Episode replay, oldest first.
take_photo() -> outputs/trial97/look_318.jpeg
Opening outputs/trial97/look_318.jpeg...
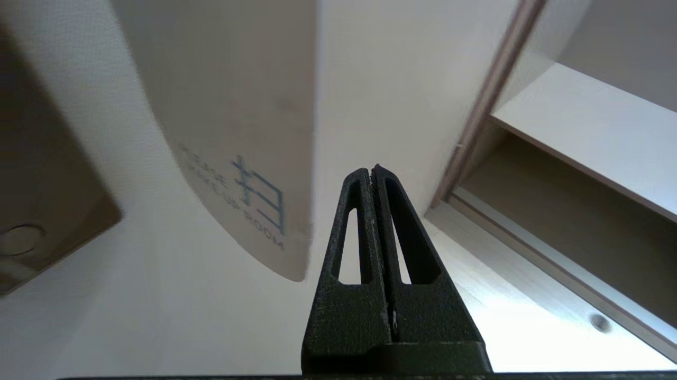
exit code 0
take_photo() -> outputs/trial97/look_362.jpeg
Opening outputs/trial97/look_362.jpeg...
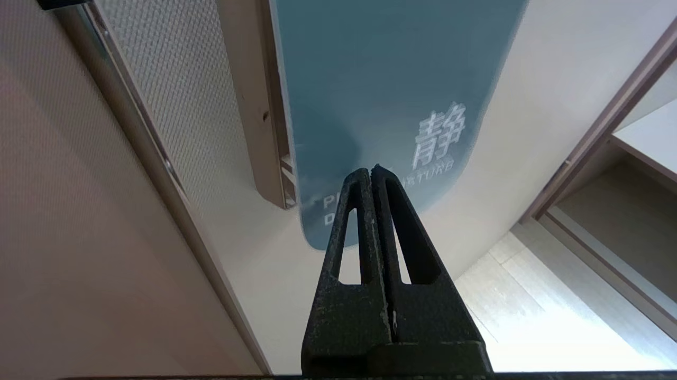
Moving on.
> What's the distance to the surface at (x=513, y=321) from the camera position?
105 cm
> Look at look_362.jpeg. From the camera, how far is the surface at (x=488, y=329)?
102 cm
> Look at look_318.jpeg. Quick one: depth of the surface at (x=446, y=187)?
110 cm
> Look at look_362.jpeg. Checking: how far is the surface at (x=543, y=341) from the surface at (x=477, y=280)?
25 cm
